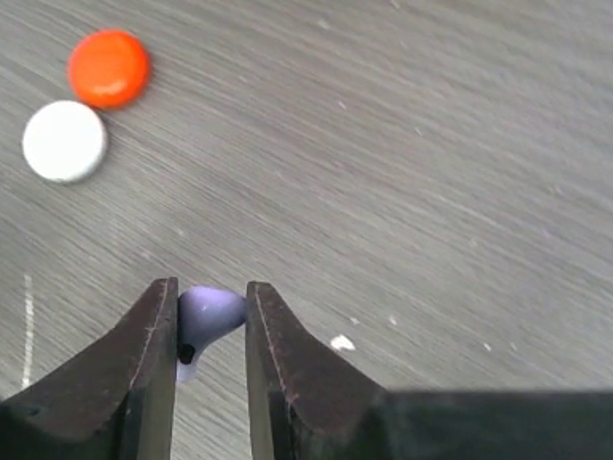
Assess if the spot at (183, 194) is at a larger distance from the camera than the spot at (93, 382).
Answer:
Yes
what depth is the spot at (368, 354) at
Answer:
31.3 centimeters
How far off is the spot at (306, 43) from whoever took this picture?
Answer:
36.7 centimeters
Going by depth from the camera, is the spot at (29, 409) the nearer one relative to the spot at (203, 459)?
Answer:
Yes
Measure the spot at (93, 382) to the spot at (368, 354), straight line.
Answer:
24.1 centimeters
How far is the spot at (191, 263) from me, looking through this camera?
Answer:
33.6 centimeters
How far would I have to move to get from the spot at (306, 43) to the spot at (29, 409) in a straight line?
Answer:
32.6 centimeters
